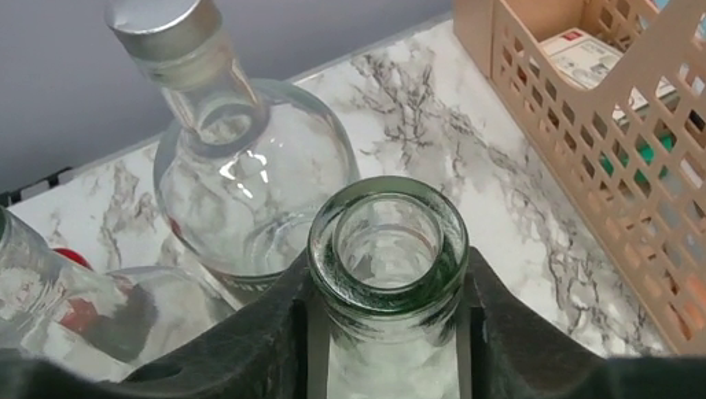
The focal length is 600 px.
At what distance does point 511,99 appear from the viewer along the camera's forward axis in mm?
421

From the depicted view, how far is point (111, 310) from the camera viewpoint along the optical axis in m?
0.170

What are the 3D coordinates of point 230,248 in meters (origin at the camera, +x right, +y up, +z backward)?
(-0.051, -0.021, -0.260)

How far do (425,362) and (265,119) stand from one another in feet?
0.473

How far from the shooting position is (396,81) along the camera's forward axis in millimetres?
467

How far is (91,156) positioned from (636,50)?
432 millimetres

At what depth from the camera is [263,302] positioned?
10.8 cm

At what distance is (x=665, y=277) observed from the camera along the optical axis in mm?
308

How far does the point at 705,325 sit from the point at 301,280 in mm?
254

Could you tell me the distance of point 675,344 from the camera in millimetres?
322

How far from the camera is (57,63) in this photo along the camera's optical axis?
0.442 meters

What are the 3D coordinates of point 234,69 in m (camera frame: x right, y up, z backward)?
(-0.043, 0.048, -0.223)

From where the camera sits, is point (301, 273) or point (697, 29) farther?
point (697, 29)

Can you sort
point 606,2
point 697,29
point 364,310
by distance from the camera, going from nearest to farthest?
point 364,310 → point 697,29 → point 606,2

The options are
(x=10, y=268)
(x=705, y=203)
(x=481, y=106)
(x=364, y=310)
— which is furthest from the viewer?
(x=481, y=106)

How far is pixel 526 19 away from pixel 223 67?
0.904 ft

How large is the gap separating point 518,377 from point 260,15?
447mm

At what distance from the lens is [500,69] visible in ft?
1.380

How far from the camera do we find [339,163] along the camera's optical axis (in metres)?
0.275

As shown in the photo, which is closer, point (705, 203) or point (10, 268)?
point (10, 268)

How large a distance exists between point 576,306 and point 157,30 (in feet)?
0.921

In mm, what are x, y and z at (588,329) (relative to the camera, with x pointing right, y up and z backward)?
(140, -78, -343)

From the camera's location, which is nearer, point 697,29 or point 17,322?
point 17,322
